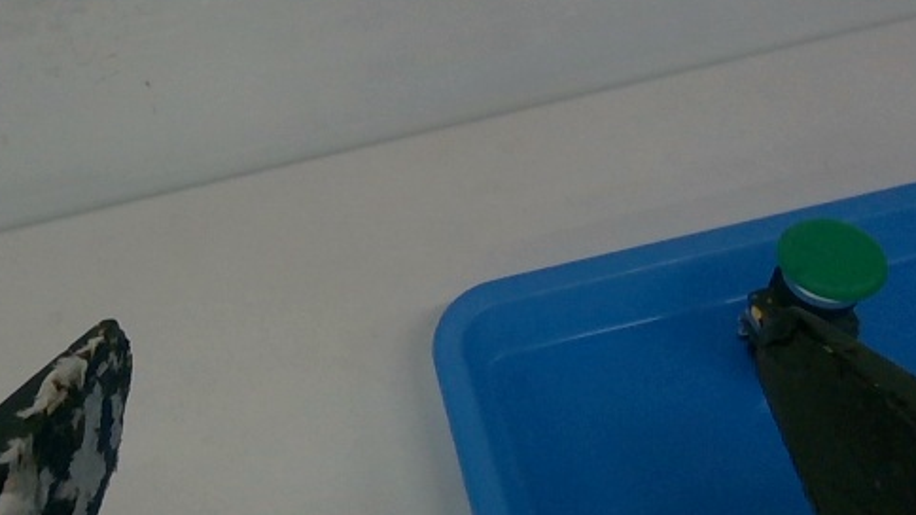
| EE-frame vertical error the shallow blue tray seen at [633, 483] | Down 201 millimeters |
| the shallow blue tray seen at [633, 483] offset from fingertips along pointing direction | 132 millimeters |
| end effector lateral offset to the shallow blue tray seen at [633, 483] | Right 95 millimeters |
